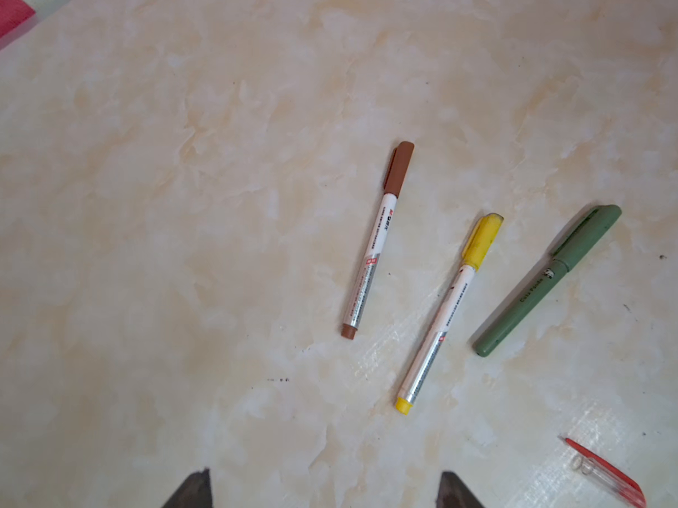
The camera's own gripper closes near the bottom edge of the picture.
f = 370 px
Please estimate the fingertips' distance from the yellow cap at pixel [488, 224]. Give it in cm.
about 22.0 cm
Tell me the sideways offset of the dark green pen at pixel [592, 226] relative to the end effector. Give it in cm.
18.9 cm right
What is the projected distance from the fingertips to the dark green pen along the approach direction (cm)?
about 18.1 cm
